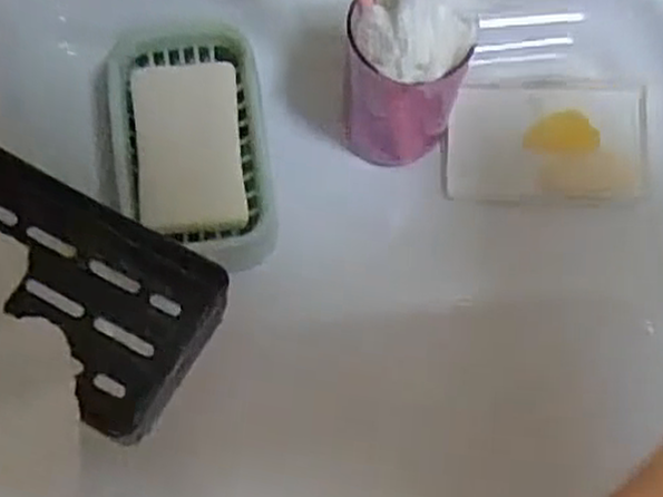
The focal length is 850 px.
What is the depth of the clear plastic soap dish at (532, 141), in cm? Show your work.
Opposite edges: (444, 144), (646, 144)
Real size ≈ 12.3 cm
Size in the image = 646 − 444 = 202 px
Depth = focal length × real size / size in the image = 850 × 12.3 / 202 = 51.8 cm
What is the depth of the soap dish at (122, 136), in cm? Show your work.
Opposite edges: (198, 26), (232, 273)
Real size ≈ 14.2 cm
Size in the image = √((232 − 198)² + (273 − 26)²) = 249 px
Depth = focal length × real size / size in the image = 850 × 14.2 / 249 = 48.5 cm
